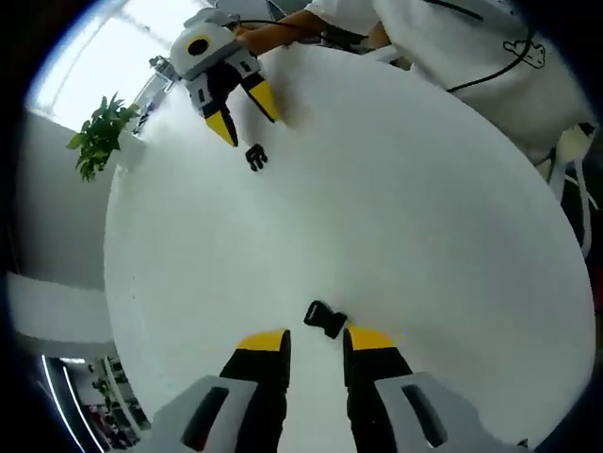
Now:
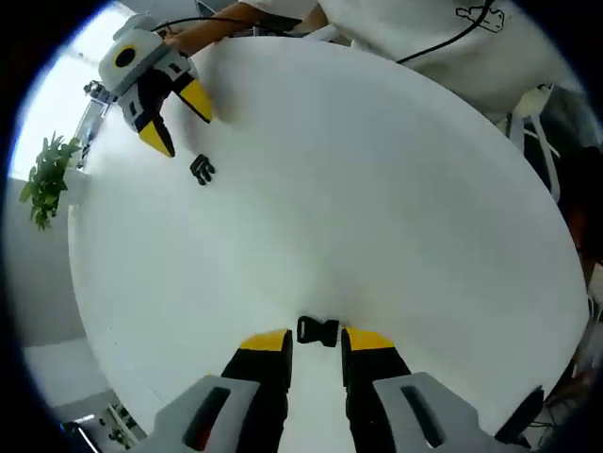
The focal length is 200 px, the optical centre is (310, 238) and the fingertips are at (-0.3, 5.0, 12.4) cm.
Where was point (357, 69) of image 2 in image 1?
[411, 92]
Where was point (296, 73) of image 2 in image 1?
[357, 90]
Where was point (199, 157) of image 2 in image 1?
[255, 146]
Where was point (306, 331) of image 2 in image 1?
[315, 315]
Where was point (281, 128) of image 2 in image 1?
[335, 137]
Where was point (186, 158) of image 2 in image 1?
[244, 145]
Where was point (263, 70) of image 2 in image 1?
[328, 82]
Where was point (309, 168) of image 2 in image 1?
[352, 175]
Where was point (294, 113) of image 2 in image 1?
[349, 126]
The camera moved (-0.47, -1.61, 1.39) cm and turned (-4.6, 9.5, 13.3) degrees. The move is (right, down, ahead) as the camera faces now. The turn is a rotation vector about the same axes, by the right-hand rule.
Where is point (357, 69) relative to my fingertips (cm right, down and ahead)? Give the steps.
Match in image 1: (411, 92)
Lens distortion: too large to triangulate
Depth by eye ≈ 13.8 cm
Right of the camera ≈ 4.5 cm
Down from the camera ≈ -16.3 cm
From the fingertips = (right, down, depth) - fingertips = (4.5, -16.3, 13.8) - (-0.3, 5.0, 12.4) = (4.8, -21.3, 1.4) cm
Between the fingers? no
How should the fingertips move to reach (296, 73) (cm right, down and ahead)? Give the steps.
Match in image 1: (357, 90)
Lens distortion: too large to triangulate
Depth by eye ≈ 15.2 cm
Right of the camera ≈ -1.5 cm
Down from the camera ≈ -16.8 cm
From the fingertips = (right, down, depth) - fingertips = (-1.5, -16.8, 15.2) - (-0.3, 5.0, 12.4) = (-1.2, -21.8, 2.8) cm
Between the fingers? no
